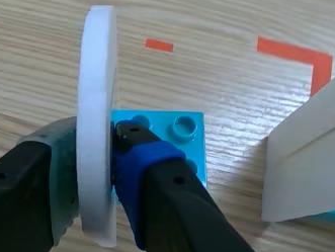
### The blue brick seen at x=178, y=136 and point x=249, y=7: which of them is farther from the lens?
point x=249, y=7

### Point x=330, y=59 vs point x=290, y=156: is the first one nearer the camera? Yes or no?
no

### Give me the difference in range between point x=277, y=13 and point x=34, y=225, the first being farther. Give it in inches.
around 5.6 inches

